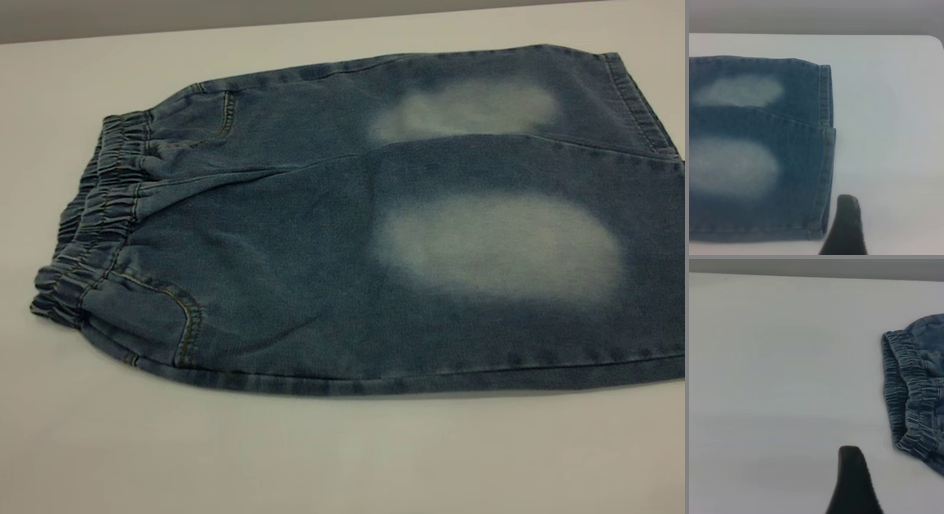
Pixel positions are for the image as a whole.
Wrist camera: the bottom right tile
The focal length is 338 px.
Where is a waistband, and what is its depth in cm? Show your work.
Position in the image: (910, 397)
Edge pixels: (885, 396), (938, 394)
Size in the image = √((938 - 885)² + (396 - 394)²) = 53 px
Physical size ≈ 7.7 cm
Depth = focal length × physical size / size in the image = 338 × 7.7 / 53 = 49.1 cm
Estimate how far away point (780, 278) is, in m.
0.723
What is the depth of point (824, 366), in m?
0.572
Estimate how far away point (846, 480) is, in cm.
10.1
